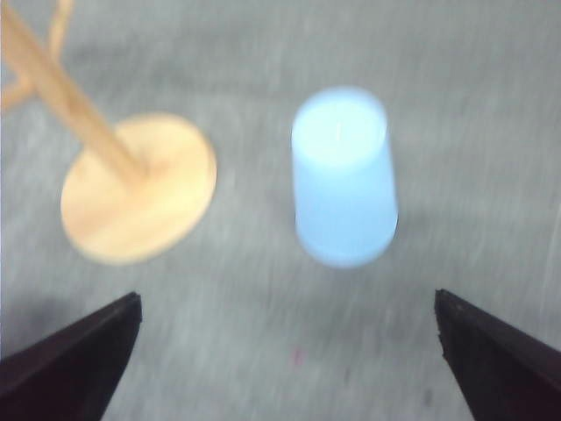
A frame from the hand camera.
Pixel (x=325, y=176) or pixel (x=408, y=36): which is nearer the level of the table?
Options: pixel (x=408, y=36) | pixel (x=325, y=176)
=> pixel (x=408, y=36)
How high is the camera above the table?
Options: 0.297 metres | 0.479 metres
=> 0.297 metres
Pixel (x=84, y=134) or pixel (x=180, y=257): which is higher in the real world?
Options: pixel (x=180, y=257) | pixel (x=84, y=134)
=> pixel (x=84, y=134)
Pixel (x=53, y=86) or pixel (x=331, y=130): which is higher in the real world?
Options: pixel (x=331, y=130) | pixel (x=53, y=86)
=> pixel (x=53, y=86)
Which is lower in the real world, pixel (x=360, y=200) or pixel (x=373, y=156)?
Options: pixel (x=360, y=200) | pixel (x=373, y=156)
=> pixel (x=360, y=200)
